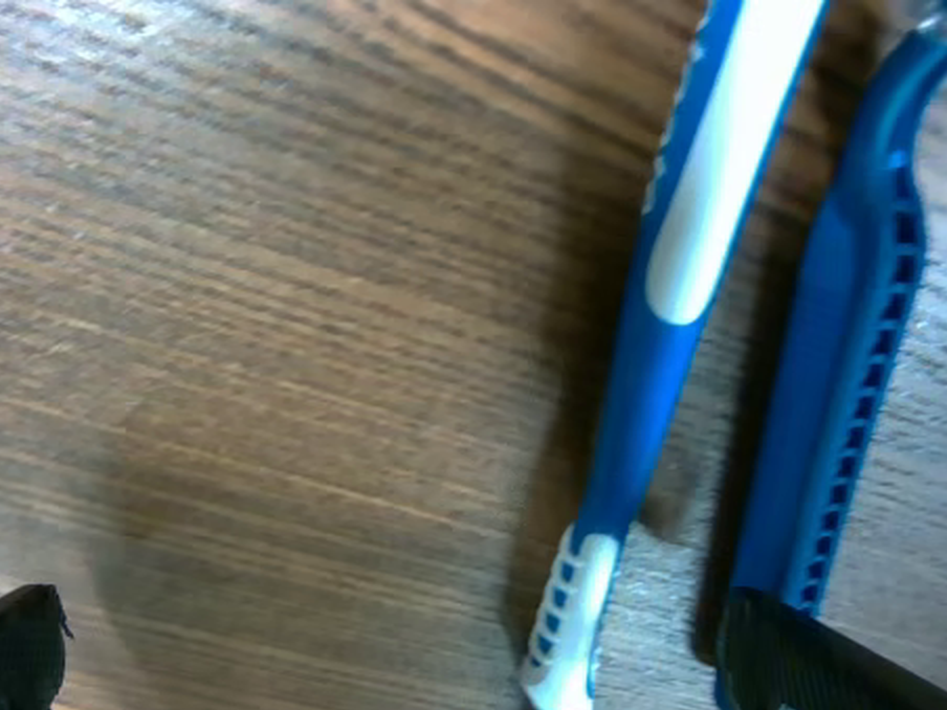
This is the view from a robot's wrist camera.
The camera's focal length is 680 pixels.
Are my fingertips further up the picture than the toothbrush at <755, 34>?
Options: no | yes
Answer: no
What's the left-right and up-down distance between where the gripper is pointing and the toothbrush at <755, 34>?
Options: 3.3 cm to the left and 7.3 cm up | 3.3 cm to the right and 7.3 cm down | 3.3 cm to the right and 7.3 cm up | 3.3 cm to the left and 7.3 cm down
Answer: 3.3 cm to the right and 7.3 cm up
